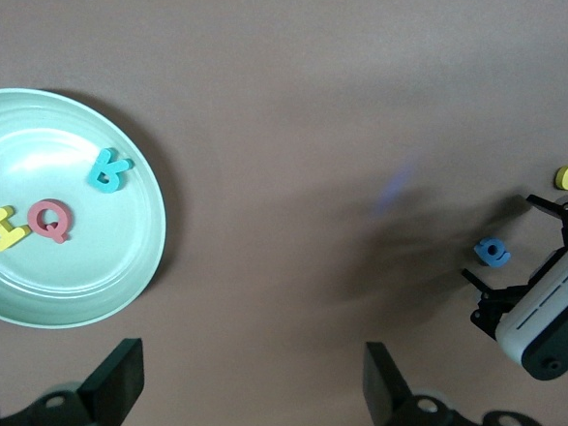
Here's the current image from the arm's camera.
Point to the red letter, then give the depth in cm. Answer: (49, 220), 32 centimetres
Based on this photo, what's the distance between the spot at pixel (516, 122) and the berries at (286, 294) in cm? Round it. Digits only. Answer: Berries not found
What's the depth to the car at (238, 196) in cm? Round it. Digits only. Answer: No car visible
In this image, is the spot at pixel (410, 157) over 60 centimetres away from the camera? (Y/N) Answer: N
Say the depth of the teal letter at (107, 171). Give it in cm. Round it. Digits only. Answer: 30
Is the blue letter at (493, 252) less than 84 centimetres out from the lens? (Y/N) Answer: Y
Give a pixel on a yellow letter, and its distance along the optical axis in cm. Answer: (1, 228), 31 centimetres
